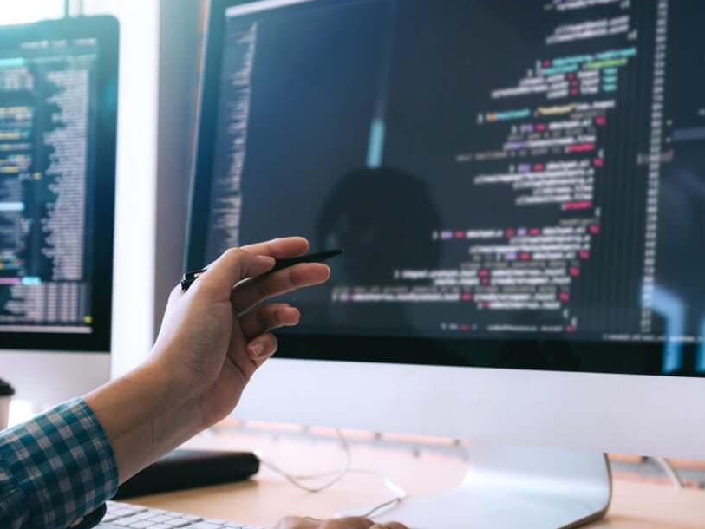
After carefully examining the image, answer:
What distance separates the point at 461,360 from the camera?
803mm

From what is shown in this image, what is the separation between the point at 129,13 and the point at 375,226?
34.3 inches

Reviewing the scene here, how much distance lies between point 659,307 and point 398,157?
12.1 inches

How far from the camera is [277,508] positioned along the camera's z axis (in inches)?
32.8

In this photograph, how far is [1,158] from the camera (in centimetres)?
107

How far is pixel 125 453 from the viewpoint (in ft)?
2.10

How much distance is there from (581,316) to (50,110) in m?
0.74

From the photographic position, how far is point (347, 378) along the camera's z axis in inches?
34.0

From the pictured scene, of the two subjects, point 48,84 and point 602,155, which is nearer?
point 602,155

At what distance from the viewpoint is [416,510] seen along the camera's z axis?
79 cm

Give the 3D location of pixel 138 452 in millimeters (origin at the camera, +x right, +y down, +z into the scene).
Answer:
(-177, 155, 653)

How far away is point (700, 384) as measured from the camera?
0.69 meters

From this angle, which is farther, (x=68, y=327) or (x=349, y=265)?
(x=68, y=327)

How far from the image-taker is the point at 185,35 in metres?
1.53

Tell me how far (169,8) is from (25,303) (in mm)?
690

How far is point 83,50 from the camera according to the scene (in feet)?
3.50

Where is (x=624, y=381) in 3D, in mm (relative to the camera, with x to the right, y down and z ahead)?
(245, 105, 727)

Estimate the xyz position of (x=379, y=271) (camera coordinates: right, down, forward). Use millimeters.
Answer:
(29, 7, 861)

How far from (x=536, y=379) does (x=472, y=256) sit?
0.14 meters

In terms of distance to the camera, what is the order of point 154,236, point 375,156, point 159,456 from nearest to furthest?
point 159,456
point 375,156
point 154,236

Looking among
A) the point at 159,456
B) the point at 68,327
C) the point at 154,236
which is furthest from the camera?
the point at 154,236

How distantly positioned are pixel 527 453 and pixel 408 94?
413 millimetres

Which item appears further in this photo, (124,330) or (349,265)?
(124,330)
